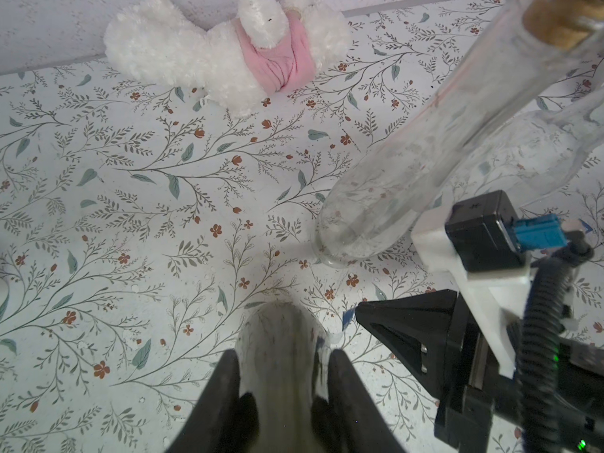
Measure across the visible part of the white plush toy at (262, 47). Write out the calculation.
True size ≈ 29.8 cm
Endpoints: (114, 66), (350, 37)
Size in the image = √((350 − 114)² + (66 − 37)²) = 238 px
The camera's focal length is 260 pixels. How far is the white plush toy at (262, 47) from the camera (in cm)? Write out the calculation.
Depth = focal length × true size / size in the image = 260 × 29.8 / 238 = 32.6 cm
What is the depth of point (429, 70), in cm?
44.7
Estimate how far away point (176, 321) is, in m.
0.333
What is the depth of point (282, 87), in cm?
37.7
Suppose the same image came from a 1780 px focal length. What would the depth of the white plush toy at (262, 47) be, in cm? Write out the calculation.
Depth = focal length × true size / size in the image = 1780 × 29.8 / 238 = 222.9 cm
